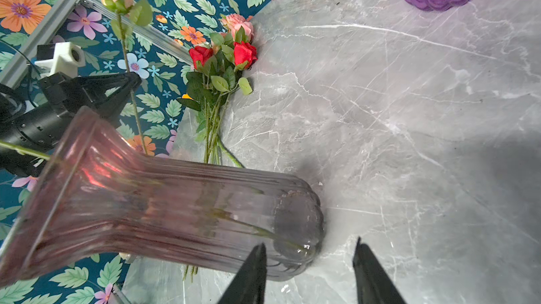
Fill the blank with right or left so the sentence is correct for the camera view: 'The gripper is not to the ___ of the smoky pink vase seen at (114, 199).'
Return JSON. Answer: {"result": "left"}
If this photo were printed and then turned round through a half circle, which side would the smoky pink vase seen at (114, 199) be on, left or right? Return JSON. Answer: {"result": "right"}
